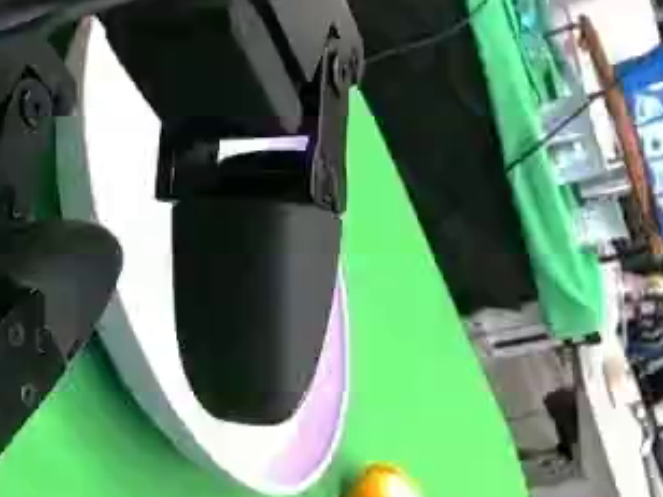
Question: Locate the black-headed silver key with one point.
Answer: I don't see a black-headed silver key.

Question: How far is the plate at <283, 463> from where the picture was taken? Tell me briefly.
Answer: 30.9 cm from the camera.

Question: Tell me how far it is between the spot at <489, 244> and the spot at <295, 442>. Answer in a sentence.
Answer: It's about 76.1 cm.

